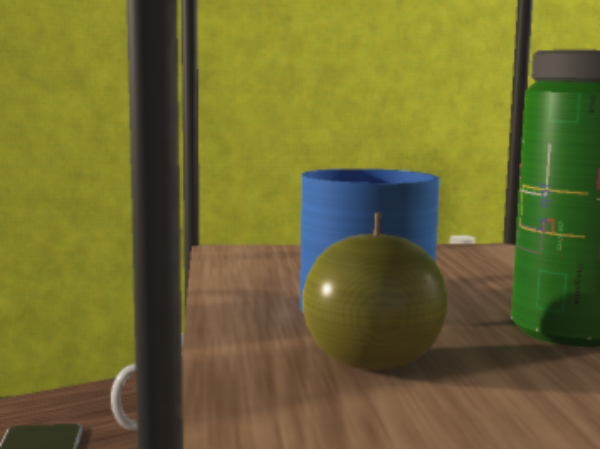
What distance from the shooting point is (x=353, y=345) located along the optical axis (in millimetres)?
375

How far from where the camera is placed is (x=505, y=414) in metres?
0.34

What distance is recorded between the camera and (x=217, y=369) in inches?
15.66

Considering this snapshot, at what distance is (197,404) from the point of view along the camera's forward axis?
354mm

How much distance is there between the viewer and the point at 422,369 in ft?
1.31

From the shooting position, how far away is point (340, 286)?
37.4cm

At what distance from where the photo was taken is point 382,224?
461mm

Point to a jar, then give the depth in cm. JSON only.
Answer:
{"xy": [585, 195], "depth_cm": 41.9}
